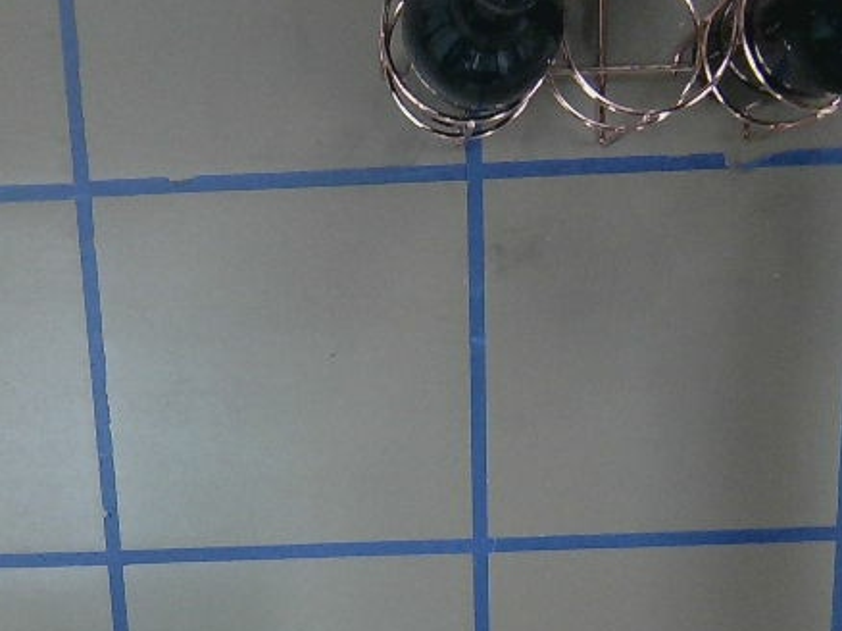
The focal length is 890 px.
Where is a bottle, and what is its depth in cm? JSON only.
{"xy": [454, 0], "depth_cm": 36.3}
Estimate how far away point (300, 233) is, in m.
0.555
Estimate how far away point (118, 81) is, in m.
0.541
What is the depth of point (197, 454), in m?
0.581
